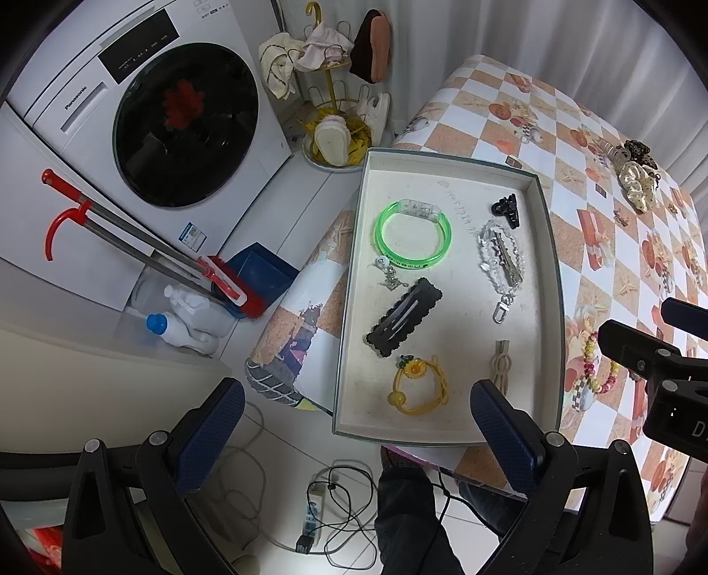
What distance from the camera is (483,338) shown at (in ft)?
0.790

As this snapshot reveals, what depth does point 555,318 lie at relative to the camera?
0.220 meters

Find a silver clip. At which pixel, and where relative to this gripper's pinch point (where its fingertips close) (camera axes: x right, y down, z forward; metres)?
(505, 261), offset (0.156, -0.078, 0.125)

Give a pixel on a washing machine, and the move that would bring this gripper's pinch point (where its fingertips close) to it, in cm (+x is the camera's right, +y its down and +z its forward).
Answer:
(168, 128), offset (-47.5, -47.3, 33.1)

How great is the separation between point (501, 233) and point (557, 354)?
14.3 cm

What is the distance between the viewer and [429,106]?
348mm

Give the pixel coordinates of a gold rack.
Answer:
[332, 111]

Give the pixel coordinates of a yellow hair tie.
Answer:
(418, 385)

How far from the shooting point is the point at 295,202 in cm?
97.3

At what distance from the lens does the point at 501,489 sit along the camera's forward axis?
200 millimetres

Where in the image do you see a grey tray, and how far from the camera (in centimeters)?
(556, 283), 22.3 centimeters

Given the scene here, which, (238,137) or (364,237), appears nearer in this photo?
(364,237)

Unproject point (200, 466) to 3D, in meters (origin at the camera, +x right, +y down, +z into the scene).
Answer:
(-0.049, 0.051, 0.064)

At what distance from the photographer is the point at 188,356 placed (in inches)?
26.93

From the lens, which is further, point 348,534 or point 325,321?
point 348,534

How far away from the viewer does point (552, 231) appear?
0.231 meters

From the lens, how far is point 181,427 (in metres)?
0.066

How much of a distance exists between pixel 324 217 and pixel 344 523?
1048 millimetres

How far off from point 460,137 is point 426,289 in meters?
0.243

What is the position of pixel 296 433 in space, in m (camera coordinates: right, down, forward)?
(-0.186, 0.403, 0.758)

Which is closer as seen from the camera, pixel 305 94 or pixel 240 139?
pixel 240 139

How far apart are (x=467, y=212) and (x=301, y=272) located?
7.74 inches

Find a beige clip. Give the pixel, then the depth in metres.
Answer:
(501, 365), 0.232 metres
